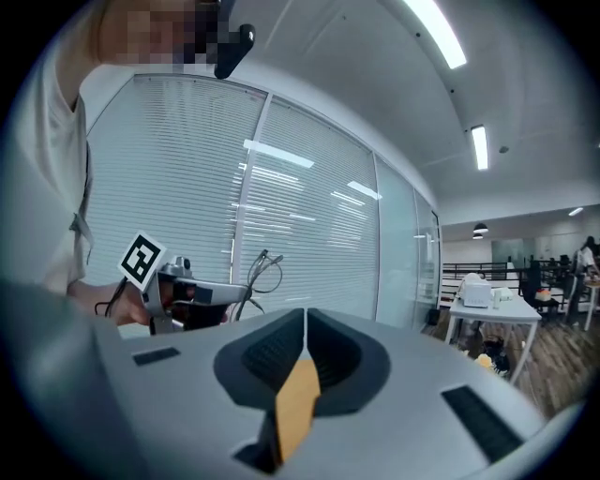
**distance from camera to the point at 390,232 in centimetres? No need to be exact.**
Around 126 centimeters.

**The point at 364,137 vs the point at 203,172, which is nearer the lens?**
The point at 203,172.

**Which is more close to camera, the point at 324,292 or the point at 213,187?**
The point at 213,187.

